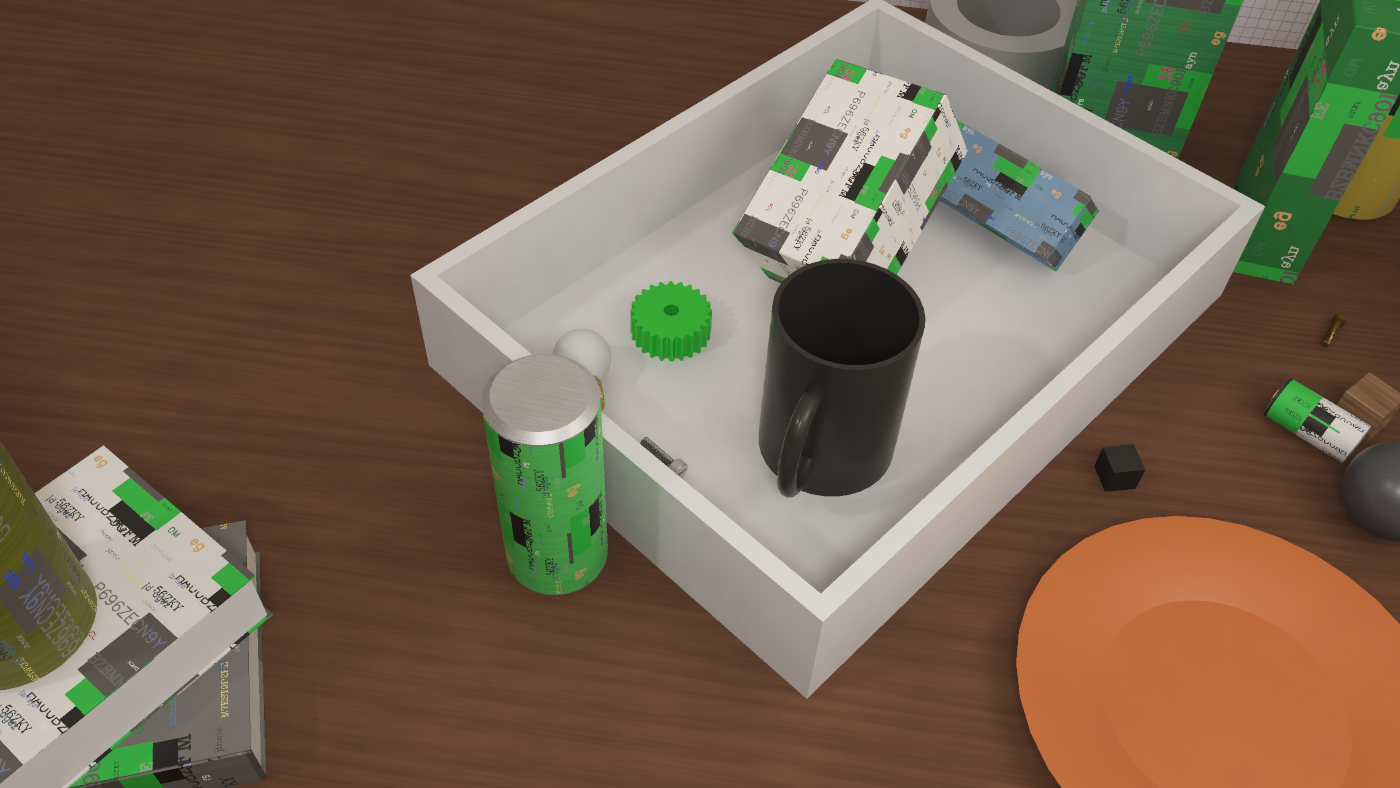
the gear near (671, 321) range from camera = 29 inches
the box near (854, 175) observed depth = 28 inches
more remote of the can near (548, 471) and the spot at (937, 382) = The spot at (937, 382)
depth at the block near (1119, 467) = 27 inches
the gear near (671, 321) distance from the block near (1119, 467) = 10 inches
